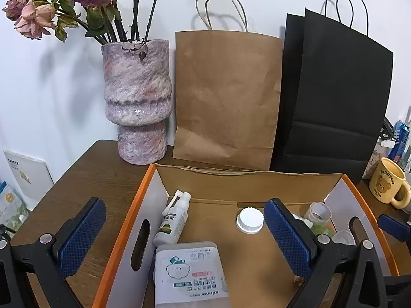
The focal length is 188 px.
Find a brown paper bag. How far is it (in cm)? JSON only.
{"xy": [225, 97], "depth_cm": 32.4}
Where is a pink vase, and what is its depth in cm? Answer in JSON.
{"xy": [136, 103], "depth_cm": 29.2}
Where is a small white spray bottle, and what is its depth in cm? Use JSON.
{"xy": [175, 218], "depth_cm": 22.4}
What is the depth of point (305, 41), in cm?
21.5
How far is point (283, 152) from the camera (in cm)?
30.8
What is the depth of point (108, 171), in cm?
35.1
